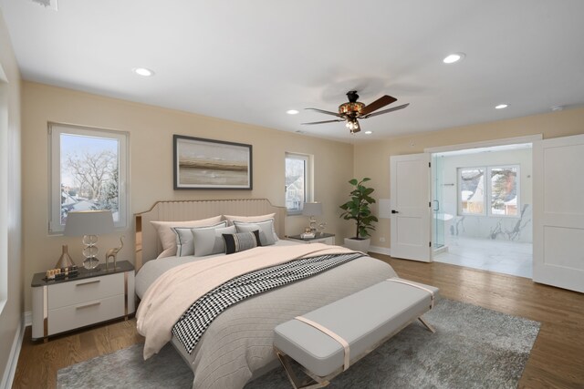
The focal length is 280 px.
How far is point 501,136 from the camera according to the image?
4383mm

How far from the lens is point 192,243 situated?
10.6 ft

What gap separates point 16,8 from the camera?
5.60 ft

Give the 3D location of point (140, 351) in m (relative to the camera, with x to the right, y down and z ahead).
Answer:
(-1.28, 1.33, 2.37)

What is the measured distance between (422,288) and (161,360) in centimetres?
228

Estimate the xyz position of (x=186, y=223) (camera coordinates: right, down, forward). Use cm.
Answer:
(-133, 37, 351)

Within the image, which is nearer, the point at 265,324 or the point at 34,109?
the point at 265,324

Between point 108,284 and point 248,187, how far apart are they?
2315 mm

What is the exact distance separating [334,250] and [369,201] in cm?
289

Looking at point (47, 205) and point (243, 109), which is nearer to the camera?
point (47, 205)

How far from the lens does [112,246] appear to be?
3275 mm

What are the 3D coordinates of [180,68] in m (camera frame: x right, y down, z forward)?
(-1.02, -1.14, 2.53)

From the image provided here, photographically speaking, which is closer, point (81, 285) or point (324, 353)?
point (324, 353)

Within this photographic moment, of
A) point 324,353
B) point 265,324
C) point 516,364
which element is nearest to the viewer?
point 324,353

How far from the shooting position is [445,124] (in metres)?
4.59

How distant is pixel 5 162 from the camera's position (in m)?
1.91

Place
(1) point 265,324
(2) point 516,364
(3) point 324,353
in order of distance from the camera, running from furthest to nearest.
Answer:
(2) point 516,364
(1) point 265,324
(3) point 324,353

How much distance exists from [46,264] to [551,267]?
6251 millimetres

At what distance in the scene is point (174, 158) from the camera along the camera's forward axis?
376 cm

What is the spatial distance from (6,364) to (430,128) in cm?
579

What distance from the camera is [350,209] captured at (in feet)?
19.1

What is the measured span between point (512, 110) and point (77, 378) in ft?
18.1

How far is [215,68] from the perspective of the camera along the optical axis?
8.30 ft
